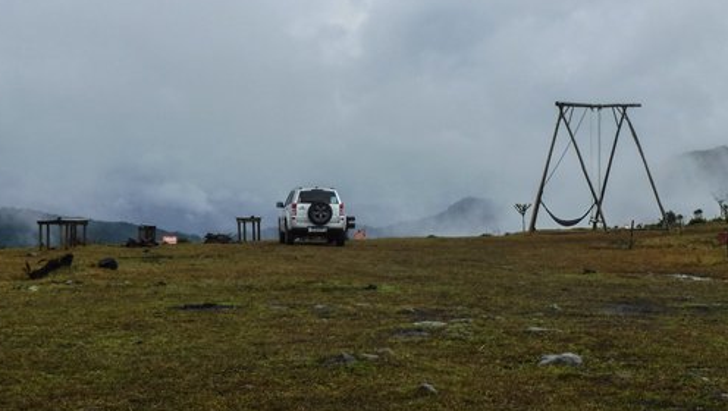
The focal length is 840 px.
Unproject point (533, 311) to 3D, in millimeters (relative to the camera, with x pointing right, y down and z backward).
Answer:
(2656, 1668, -13190)

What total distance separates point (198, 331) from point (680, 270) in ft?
57.6

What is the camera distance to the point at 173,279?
1880 centimetres

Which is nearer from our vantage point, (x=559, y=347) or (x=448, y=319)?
(x=559, y=347)

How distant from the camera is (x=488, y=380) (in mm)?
7879

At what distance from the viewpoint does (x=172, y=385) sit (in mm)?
7745

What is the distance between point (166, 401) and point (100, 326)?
15.6 feet

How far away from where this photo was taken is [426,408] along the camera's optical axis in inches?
267

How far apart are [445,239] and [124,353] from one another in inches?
1502

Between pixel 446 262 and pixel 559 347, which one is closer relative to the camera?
pixel 559 347

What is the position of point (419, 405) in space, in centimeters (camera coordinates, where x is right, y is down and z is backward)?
(45, 163, -687)

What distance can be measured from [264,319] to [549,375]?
5.12m

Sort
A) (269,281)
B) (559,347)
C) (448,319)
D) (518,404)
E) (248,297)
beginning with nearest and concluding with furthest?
(518,404) → (559,347) → (448,319) → (248,297) → (269,281)

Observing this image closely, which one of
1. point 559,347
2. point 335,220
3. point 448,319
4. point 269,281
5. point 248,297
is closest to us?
point 559,347

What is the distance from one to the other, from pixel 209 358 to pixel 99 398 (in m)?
1.90

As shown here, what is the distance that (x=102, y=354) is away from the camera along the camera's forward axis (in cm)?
935

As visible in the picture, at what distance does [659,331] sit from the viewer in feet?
36.3

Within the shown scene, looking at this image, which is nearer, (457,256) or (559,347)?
(559,347)

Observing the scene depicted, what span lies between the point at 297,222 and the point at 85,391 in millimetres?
28611

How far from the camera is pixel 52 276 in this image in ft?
64.9

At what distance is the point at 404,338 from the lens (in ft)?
33.9

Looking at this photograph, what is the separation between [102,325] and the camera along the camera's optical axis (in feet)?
38.0

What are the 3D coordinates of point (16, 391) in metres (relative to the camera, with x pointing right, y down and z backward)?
(-3.08, 1.65, -7.57)
